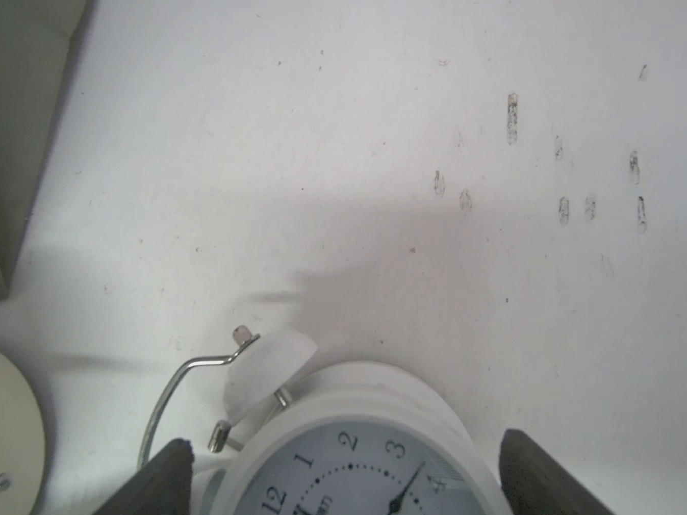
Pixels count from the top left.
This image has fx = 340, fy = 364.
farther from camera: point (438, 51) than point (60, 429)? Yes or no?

yes

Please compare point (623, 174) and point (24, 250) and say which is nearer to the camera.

point (24, 250)

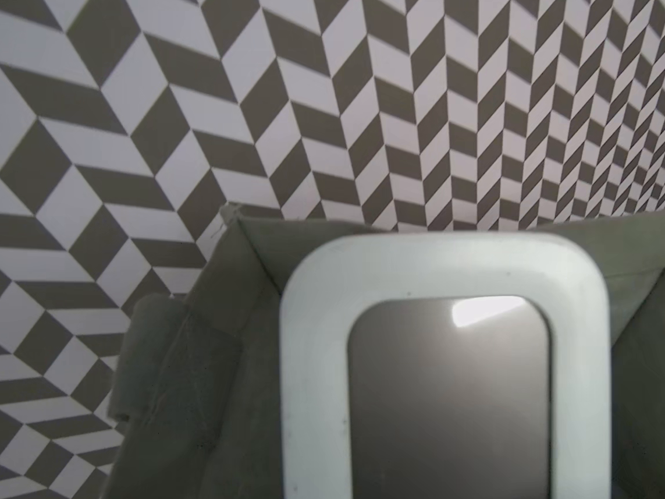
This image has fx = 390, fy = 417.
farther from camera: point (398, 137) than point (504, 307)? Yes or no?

yes

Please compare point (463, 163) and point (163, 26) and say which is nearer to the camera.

point (163, 26)

